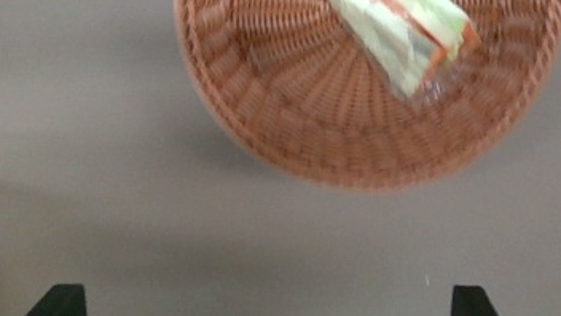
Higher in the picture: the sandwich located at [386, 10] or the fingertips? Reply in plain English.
In the picture, the sandwich located at [386, 10] appears higher than the fingertips.
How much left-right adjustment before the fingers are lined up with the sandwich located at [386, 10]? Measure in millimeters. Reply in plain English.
The arm's lateral step to align the jaws with the sandwich located at [386, 10] is 60 millimeters right.
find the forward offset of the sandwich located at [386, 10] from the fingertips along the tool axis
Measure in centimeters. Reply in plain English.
Along the tool axis, the sandwich located at [386, 10] sits beyond the tool tip by 27.7 centimeters.
